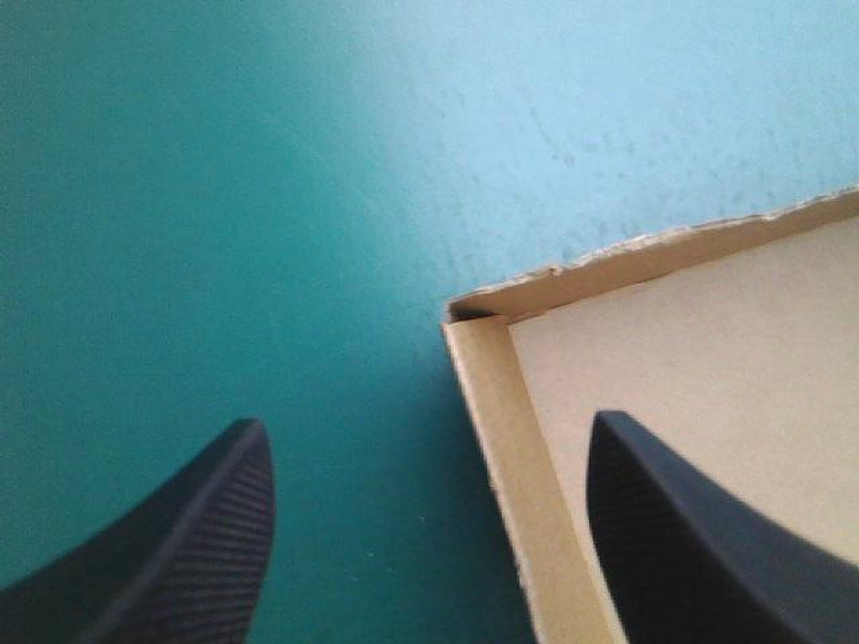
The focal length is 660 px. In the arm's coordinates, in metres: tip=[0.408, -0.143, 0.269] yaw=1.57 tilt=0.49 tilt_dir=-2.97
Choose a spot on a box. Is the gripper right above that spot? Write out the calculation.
Box: at (670, 361)
Going straight down, the gripper lands at: (468, 404)
Gap right in the image ~ 0.087 m
Gap up in the image ~ 0.016 m
Image right, in the arm's axes = (cos(yaw), sin(yaw)) = (cos(1.57), sin(1.57)) = (0.001, 1.000)
Image up, in the arm's axes = (-sin(yaw), cos(yaw)) = (-1.000, 0.001)
Move = gap right * image right + gap up * image up = 0.087 * (0.001, 1.000) + 0.016 * (-1.000, 0.001) = (-0.016, 0.087) m
Goal = tip + move = (0.408, -0.143) + (-0.016, 0.087) = (0.392, -0.056) m
Distance to move = sqrt((-0.016)**2 + 0.087**2) = 0.088 m
Lined up (within 0.02 m)? 0.088 >= 0.02, so no
